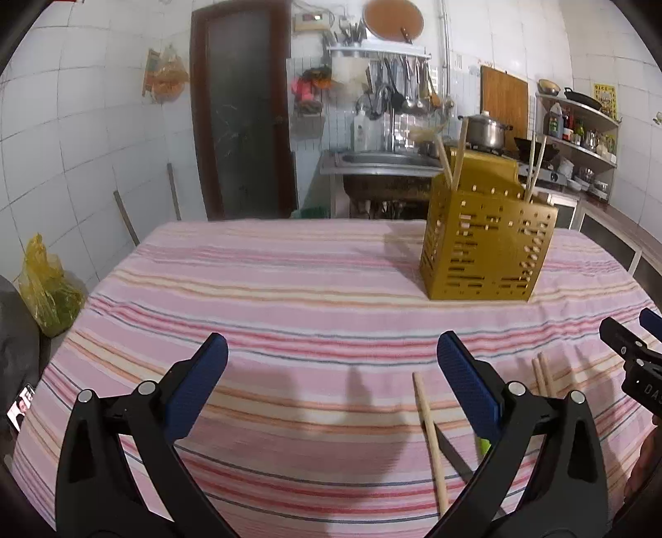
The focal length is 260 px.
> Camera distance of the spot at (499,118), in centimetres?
122cm
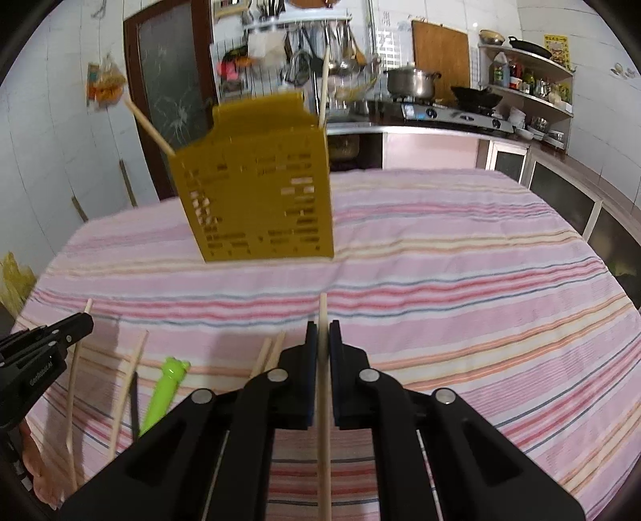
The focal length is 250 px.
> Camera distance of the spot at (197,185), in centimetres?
21cm
